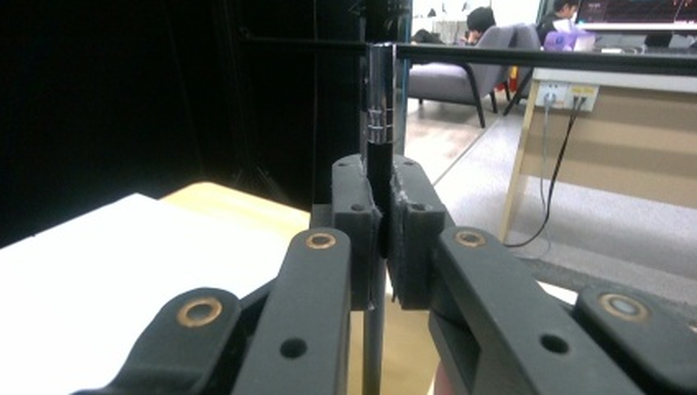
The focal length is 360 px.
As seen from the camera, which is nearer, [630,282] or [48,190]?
[48,190]

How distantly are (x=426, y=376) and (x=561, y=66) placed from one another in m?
0.836

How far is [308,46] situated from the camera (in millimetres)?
1134

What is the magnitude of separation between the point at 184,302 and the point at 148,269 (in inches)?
13.40

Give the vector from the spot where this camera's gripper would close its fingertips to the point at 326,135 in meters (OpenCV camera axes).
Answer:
(-0.092, -0.243, 1.268)

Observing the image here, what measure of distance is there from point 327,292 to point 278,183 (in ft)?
4.989

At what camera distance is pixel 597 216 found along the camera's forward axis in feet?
5.813

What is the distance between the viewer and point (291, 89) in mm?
1300

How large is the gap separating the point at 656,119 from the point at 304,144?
114.5 centimetres

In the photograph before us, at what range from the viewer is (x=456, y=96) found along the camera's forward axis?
304.7 cm

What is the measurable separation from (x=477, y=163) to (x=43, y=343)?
2354 mm

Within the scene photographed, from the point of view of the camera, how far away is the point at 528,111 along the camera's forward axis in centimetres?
128.0

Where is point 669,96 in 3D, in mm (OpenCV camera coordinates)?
(948, -297, 1046)

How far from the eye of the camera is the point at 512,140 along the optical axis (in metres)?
2.715

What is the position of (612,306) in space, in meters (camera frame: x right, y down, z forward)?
(0.043, 0.018, 0.058)

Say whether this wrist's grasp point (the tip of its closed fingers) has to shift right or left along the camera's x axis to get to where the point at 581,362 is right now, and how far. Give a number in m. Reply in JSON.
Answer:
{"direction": "right", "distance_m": 0.022}

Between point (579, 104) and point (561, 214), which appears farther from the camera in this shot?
point (561, 214)

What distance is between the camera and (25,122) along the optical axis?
90.3 centimetres

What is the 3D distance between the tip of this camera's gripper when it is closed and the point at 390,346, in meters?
0.190

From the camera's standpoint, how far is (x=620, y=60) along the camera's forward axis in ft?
2.498

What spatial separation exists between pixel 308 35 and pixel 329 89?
195mm

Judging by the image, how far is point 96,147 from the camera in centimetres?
105.7

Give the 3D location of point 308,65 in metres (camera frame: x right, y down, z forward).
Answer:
(-0.136, -0.452, 1.223)

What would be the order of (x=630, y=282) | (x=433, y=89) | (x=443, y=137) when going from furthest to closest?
1. (x=433, y=89)
2. (x=443, y=137)
3. (x=630, y=282)

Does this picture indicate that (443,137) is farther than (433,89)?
No

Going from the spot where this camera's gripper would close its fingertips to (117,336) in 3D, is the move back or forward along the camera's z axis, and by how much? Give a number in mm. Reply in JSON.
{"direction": "forward", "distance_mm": 166}

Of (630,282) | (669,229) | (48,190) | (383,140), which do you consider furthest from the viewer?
(669,229)
